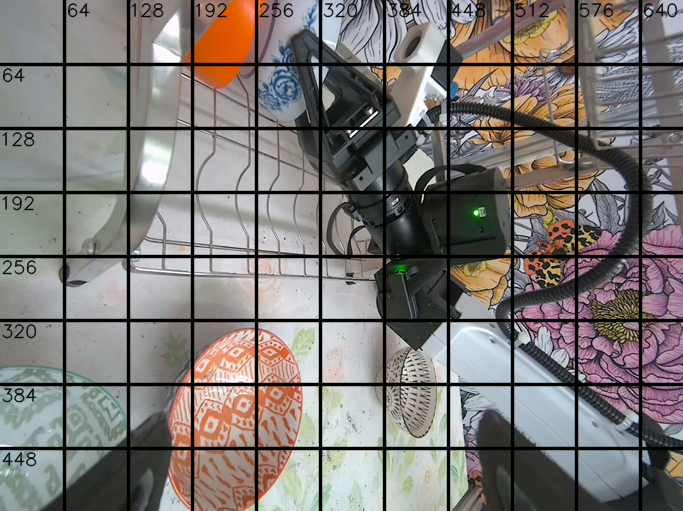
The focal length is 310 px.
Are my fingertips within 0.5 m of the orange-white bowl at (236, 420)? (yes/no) Yes
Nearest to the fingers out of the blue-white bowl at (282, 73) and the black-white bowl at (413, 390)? The blue-white bowl
